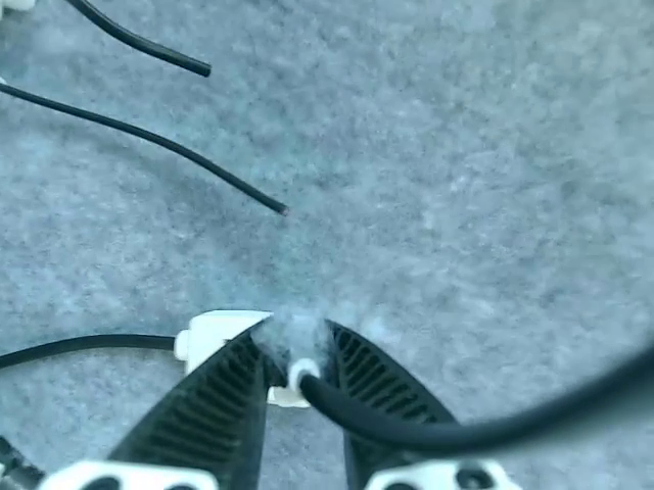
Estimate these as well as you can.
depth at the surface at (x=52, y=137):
19 centimeters
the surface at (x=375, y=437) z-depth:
9 centimeters
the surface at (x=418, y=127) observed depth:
17 centimeters
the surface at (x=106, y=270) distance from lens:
19 centimeters
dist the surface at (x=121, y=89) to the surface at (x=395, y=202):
12 centimeters
